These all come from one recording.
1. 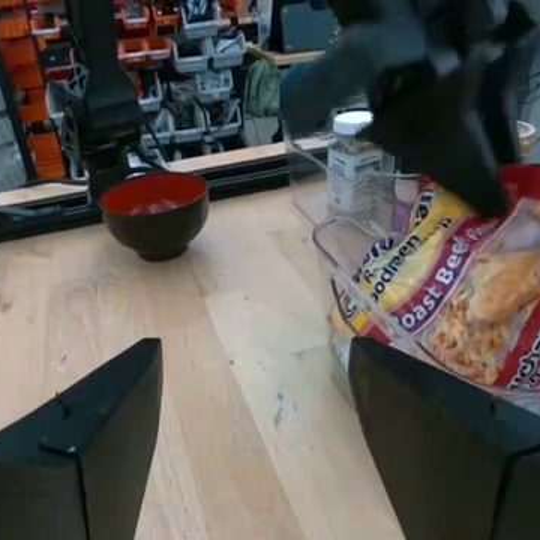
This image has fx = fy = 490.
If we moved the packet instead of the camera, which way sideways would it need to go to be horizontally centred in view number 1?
left
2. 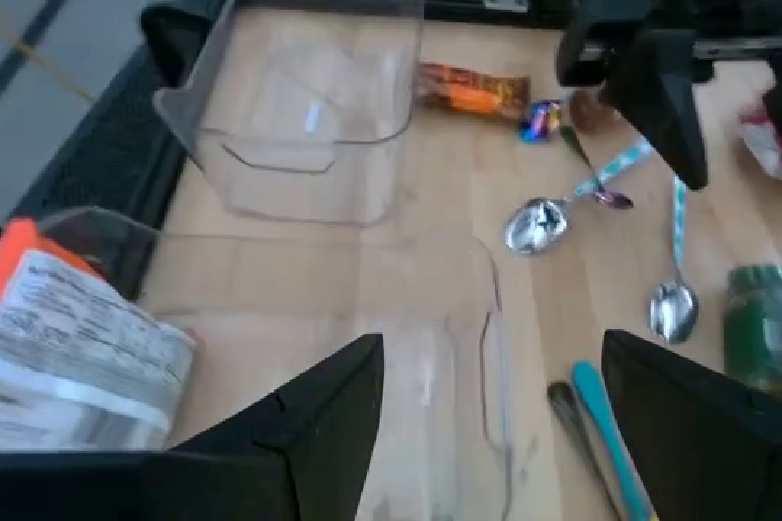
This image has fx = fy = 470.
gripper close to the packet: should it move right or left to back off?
right
